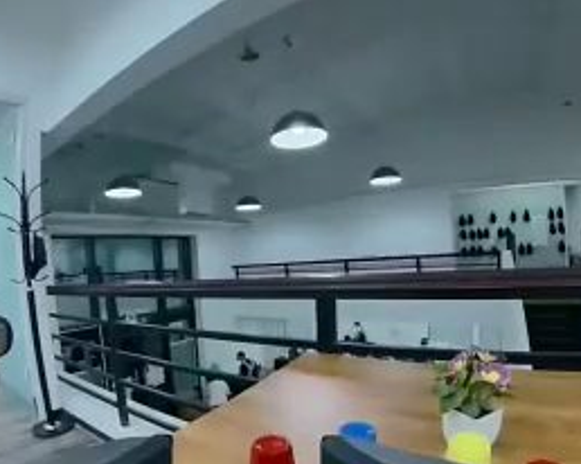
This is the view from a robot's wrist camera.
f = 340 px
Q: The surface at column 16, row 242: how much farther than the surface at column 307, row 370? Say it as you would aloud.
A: one hundred four centimetres
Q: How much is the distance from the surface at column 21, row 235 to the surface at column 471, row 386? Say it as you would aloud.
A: two hundred forty centimetres
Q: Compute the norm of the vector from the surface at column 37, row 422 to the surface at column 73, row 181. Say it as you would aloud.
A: three hundred ninety-eight centimetres
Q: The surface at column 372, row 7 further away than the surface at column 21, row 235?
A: yes
